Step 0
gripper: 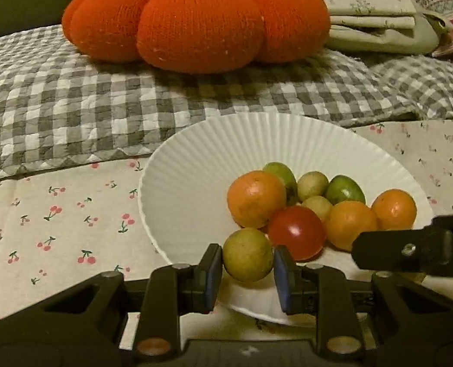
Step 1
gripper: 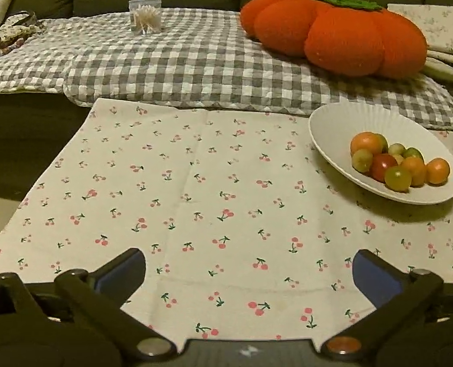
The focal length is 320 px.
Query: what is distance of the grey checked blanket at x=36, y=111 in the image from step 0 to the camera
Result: 27.6 cm.
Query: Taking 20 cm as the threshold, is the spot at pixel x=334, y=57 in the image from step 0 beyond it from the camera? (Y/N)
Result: Y.
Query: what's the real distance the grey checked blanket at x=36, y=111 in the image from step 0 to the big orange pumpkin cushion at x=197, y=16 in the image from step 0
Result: 18.2 cm.
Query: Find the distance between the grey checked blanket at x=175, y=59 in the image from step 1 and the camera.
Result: 48.0 cm.
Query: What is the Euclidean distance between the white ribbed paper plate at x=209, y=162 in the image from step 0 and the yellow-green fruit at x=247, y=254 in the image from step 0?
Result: 12.4 cm.
